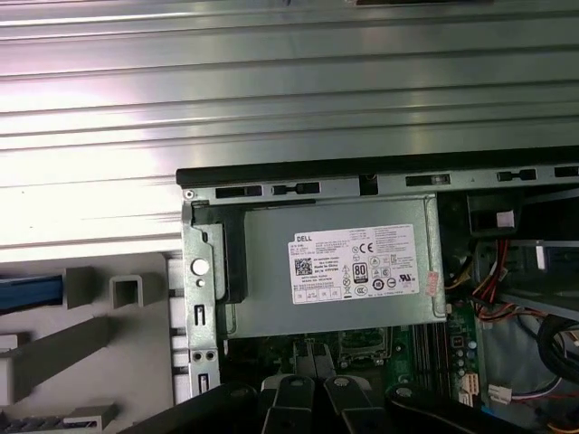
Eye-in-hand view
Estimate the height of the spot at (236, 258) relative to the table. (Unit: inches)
It's 6.4 inches up.
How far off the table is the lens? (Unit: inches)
It's 14.7 inches up.
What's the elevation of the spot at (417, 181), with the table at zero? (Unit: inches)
It's 6.5 inches up.
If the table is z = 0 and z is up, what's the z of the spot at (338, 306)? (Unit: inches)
It's 6.1 inches up.
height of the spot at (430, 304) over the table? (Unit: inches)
Its height is 6.1 inches.
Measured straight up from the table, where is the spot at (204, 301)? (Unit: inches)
Its height is 6.7 inches.
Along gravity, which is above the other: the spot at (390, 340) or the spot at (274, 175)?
It's the spot at (274, 175).
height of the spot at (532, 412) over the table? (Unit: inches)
It's 0.0 inches up.
